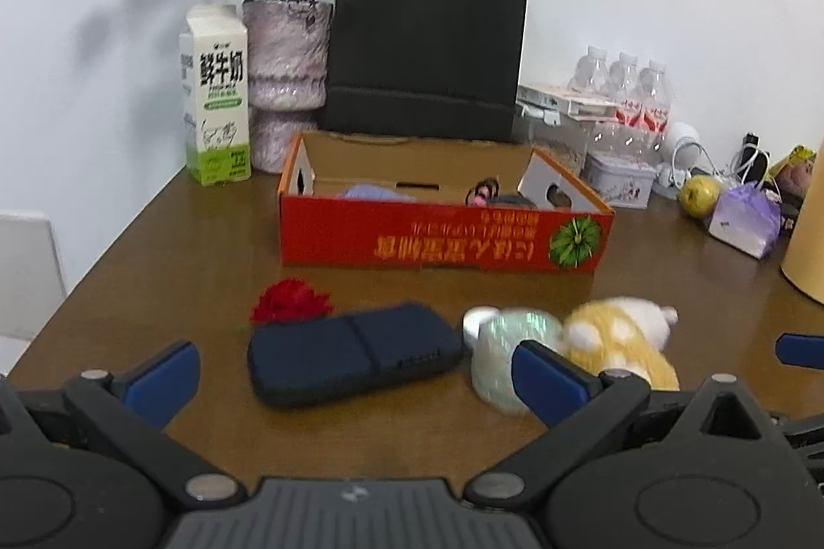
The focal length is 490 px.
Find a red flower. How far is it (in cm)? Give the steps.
Position in the image: (288, 301)
Opposite edges: (258, 301), (328, 299)
Apparent span = sqrt((328 - 258)^2 + (301 - 299)^2) = 70 px
Physical span: about 5.2 cm
Distance = focal length * physical span / apparent span = 490 * 5.2 / 70 = 36.4 cm
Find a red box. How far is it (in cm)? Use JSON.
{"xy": [325, 227], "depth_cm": 43.3}
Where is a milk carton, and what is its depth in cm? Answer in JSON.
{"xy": [215, 35], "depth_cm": 55.4}
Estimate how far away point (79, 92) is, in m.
0.737
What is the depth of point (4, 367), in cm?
101.5
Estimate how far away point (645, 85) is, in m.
0.700
